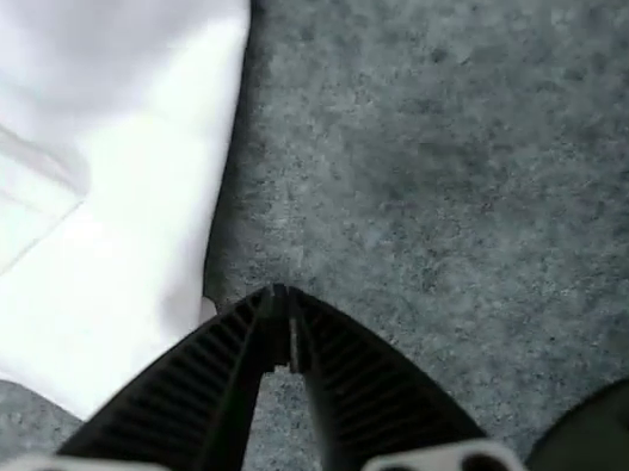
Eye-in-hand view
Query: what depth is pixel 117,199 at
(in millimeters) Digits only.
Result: 137
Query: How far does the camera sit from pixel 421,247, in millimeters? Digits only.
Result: 171
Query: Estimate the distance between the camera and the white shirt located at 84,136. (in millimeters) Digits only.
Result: 130
